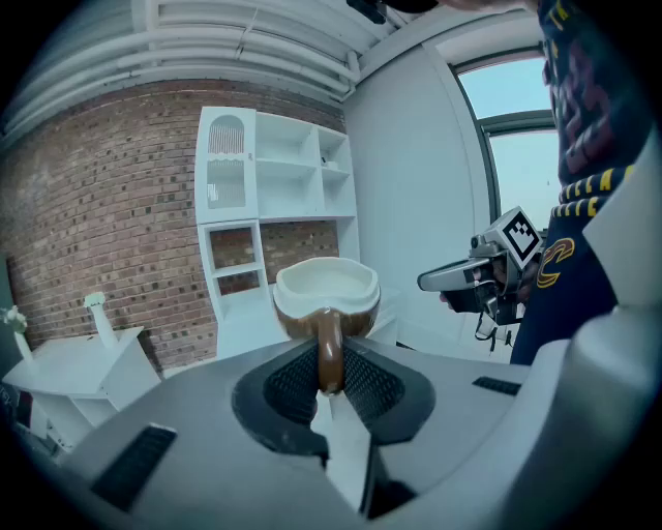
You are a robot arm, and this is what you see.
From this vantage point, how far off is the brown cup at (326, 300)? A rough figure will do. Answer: Roughly 0.11 meters from the viewpoint.
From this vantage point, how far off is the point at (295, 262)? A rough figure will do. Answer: Roughly 1.25 meters from the viewpoint.
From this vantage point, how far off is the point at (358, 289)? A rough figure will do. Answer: Roughly 0.15 meters from the viewpoint.
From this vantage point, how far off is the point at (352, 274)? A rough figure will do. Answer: Roughly 0.15 meters from the viewpoint.
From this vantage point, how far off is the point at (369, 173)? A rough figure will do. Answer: Roughly 1.33 meters from the viewpoint.
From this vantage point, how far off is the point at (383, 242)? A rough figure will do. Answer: Roughly 1.36 meters from the viewpoint.
